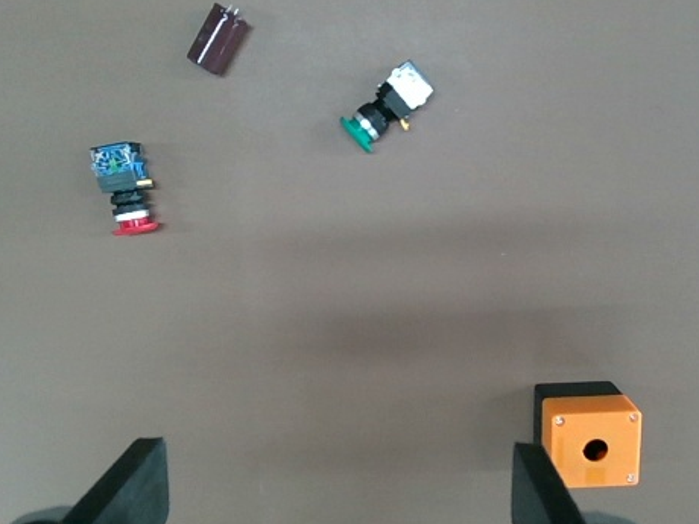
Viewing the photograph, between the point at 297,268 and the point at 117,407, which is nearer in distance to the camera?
the point at 297,268

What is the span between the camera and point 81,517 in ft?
0.393

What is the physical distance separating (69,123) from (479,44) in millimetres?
365

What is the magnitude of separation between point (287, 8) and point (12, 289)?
36.2 centimetres

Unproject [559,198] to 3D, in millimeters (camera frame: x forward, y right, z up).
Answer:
(514, 188, 57)

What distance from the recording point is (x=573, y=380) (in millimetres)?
552

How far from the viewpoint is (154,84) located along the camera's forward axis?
1.688ft

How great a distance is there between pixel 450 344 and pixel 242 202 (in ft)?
0.761

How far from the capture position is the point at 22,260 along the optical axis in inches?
21.98

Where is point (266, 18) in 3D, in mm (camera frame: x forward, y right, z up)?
(496, -70, 207)

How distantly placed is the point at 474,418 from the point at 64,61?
493mm

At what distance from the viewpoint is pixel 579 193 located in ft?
1.682

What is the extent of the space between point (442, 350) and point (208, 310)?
22.2 cm

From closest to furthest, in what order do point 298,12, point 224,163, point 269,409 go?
point 298,12 → point 224,163 → point 269,409

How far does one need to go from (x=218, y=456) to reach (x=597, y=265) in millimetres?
408

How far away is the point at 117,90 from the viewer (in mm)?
518

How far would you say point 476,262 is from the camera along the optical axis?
0.532 metres

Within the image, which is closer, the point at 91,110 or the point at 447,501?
the point at 91,110

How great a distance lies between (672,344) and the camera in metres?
0.538

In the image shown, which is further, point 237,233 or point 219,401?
point 219,401

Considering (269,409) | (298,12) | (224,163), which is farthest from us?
(269,409)

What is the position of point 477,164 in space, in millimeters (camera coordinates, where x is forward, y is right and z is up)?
(512, 114, 86)

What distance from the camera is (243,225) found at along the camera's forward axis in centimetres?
53.8
